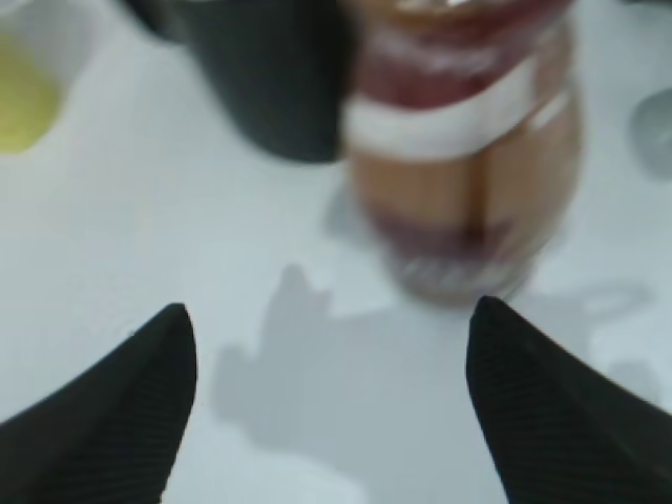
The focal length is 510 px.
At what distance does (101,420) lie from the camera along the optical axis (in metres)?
0.073

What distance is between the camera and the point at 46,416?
73 mm

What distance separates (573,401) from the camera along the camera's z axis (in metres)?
0.075

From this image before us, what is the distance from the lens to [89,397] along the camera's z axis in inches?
3.07

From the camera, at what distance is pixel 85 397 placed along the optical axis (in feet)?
0.256

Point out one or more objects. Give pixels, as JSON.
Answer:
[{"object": "coffee bottle", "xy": [462, 169]}]

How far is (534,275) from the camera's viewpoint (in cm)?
15.6

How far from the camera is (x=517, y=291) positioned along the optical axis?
156 millimetres
